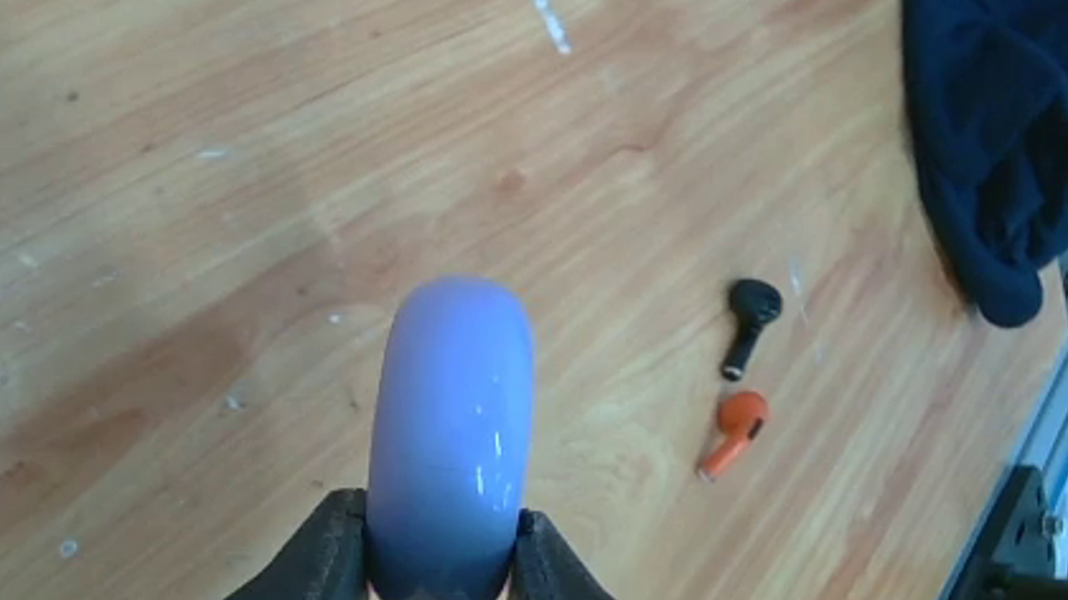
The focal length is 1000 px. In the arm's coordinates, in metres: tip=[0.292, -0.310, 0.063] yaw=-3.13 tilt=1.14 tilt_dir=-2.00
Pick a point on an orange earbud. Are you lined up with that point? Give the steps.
Orange earbud: pixel (743, 413)
Going straight down, the gripper lands at: (248, 510)
Offset right in the picture ≈ 0.165 m
Offset up in the picture ≈ 0.030 m
Picture right, in the arm's axes = (cos(yaw), sin(yaw)) = (cos(-3.13), sin(-3.13)) = (-1.000, -0.012)
Picture up, in the arm's axes = (-sin(yaw), cos(yaw)) = (0.012, -1.000)
Move = offset right · picture right + offset up · picture up = 0.165 · (-1.000, -0.012) + 0.030 · (0.012, -1.000) = (-0.165, -0.032) m
New position = tip + move = (0.292, -0.310) + (-0.165, -0.032) = (0.127, -0.342) m
Length of the move = √((-0.165)² + (-0.032)²) = 0.168 m
Lined up (within 0.02 m)? 0.168 ≥ 0.02, so no
